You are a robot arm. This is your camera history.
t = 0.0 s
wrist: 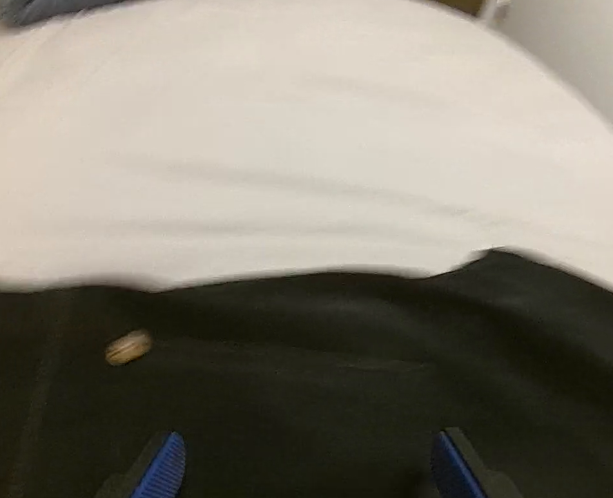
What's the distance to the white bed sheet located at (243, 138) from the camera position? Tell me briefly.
That's 279 mm.
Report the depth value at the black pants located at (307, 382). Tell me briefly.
The depth is 139 mm.
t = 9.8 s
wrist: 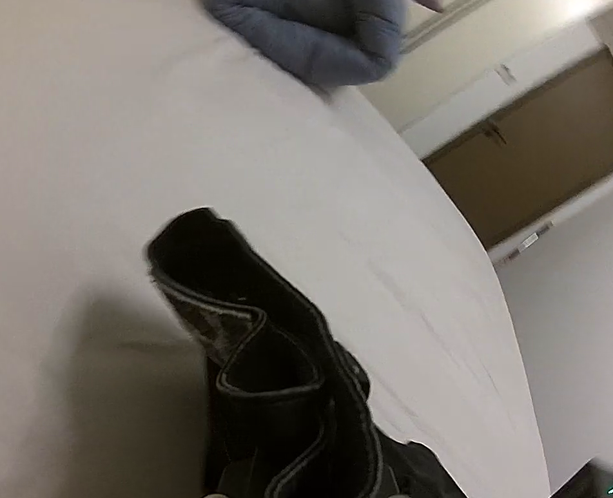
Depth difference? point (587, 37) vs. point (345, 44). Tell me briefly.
About 1036 mm further away.
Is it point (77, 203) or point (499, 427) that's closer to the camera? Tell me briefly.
Going with point (77, 203).
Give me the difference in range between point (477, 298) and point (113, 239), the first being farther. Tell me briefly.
Point (477, 298) is 707 mm farther back.
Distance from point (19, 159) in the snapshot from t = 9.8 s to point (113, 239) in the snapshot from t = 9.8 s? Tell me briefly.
About 95 mm, straight-line.
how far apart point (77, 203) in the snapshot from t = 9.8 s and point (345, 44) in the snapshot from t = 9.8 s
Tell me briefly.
It's about 747 mm.
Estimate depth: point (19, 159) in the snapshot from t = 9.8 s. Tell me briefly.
Depth: 217 mm.
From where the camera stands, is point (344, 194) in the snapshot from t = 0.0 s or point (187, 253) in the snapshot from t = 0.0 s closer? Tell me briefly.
Looks like point (187, 253) in the snapshot from t = 0.0 s.
